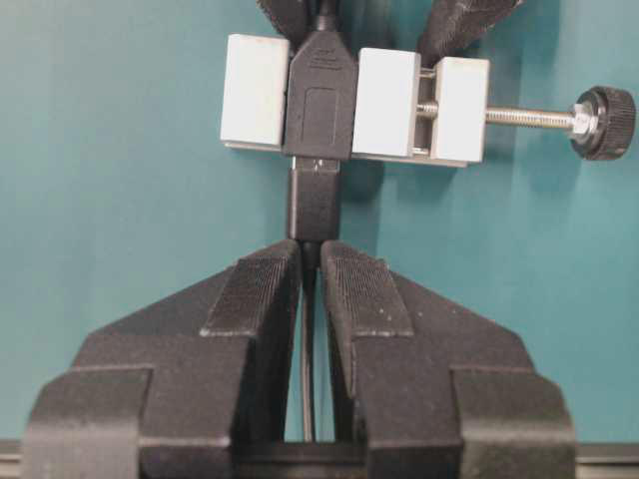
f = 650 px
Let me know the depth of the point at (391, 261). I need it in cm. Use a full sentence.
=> From where the picture was taken, the point at (391, 261) is about 19.3 cm away.
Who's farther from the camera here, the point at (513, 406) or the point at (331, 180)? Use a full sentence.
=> Of the pair the point at (513, 406) and the point at (331, 180), the one farther out is the point at (331, 180).
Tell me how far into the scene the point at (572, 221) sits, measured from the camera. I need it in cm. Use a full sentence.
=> In camera coordinates, the point at (572, 221) has a depth of 19.7 cm.
